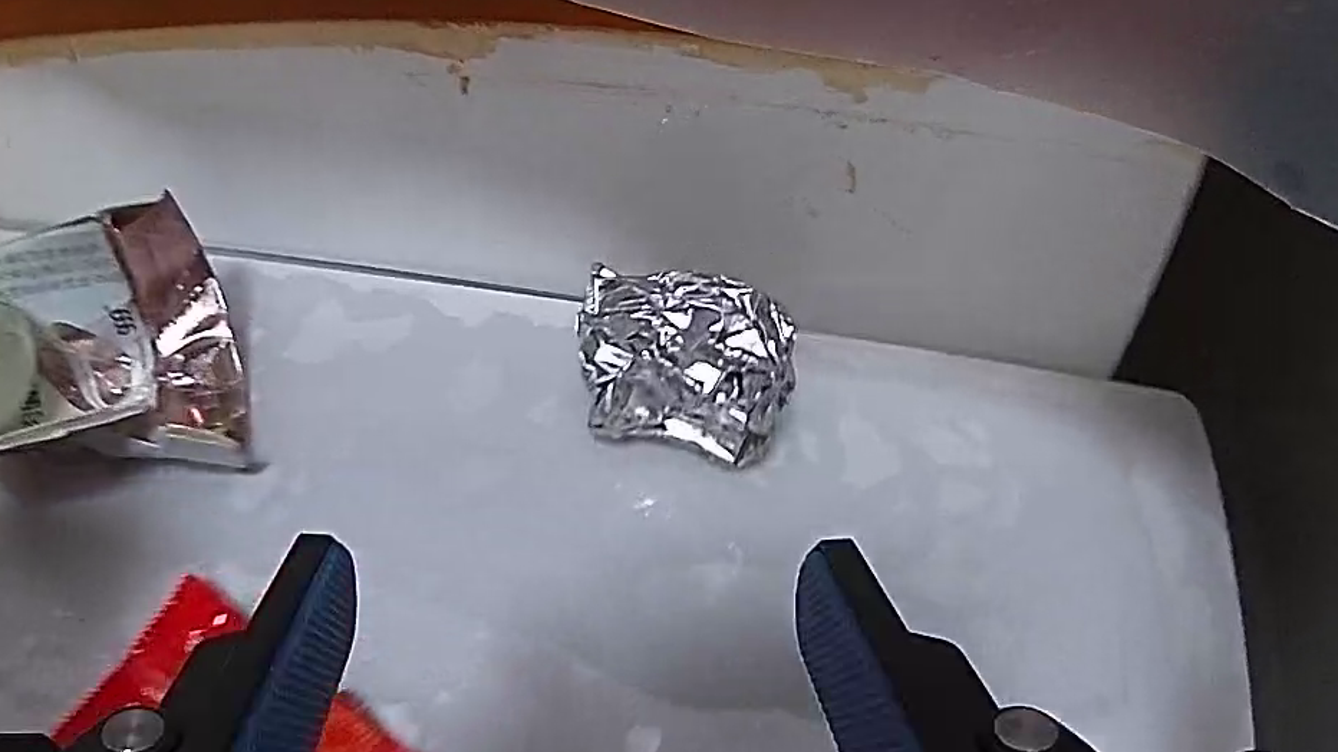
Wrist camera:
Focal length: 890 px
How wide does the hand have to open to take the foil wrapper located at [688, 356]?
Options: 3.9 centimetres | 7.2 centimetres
7.2 centimetres
